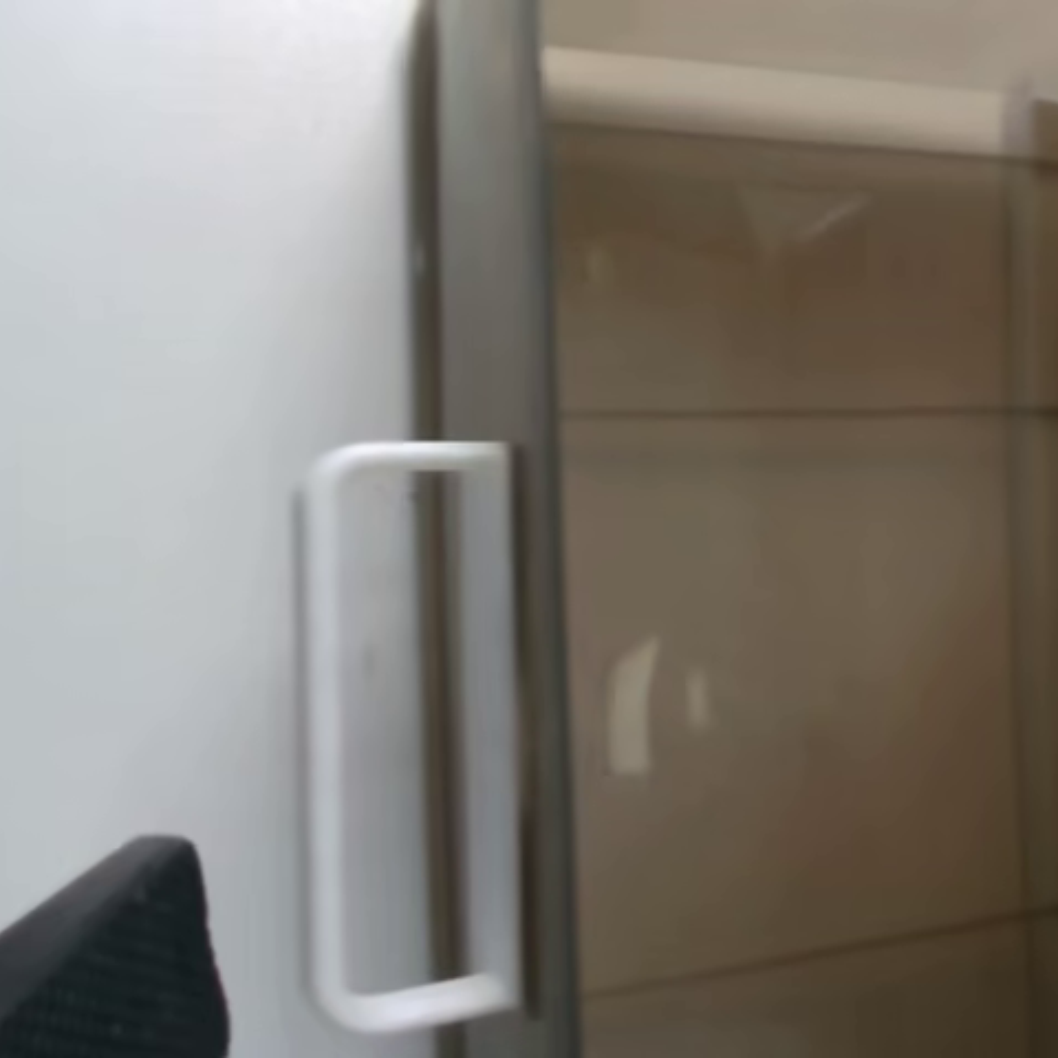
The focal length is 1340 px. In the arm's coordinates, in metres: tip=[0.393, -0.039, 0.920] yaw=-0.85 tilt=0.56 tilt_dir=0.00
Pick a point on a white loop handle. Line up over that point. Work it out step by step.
White loop handle: at (492, 986)
Where the gripper would land: (341, 682)
Offset right in the picture ~ 0.016 m
Offset up in the picture ~ -0.049 m
Picture right, in the arm's axes = (cos(yaw), sin(yaw)) = (cos(-0.85), sin(-0.85)) = (0.660, -0.751)
Picture up, in the arm's axes = (-sin(yaw), cos(yaw)) = (0.751, 0.660)
Move = offset right * picture right + offset up * picture up = 0.016 * (0.660, -0.751) + (-0.049) * (0.751, 0.660) = (-0.026, -0.044) m
Goal = tip + move = (0.393, -0.039) + (-0.026, -0.044) = (0.367, -0.083) m
Distance to move = sqrt((-0.026)**2 + (-0.044)**2) = 0.051 m
Lined up before moving (within 0.02 m)? 0.051 >= 0.02, so no
